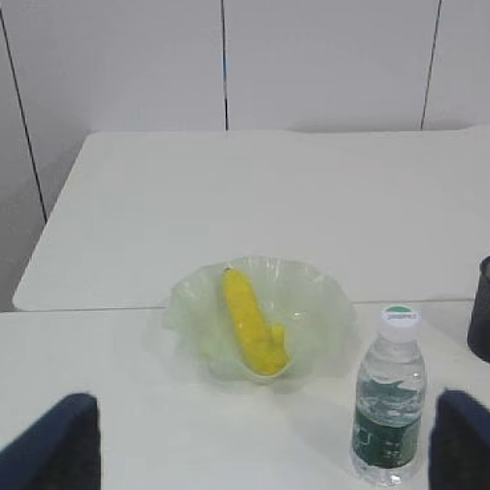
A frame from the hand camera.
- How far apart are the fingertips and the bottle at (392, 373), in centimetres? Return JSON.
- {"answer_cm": 44.6}
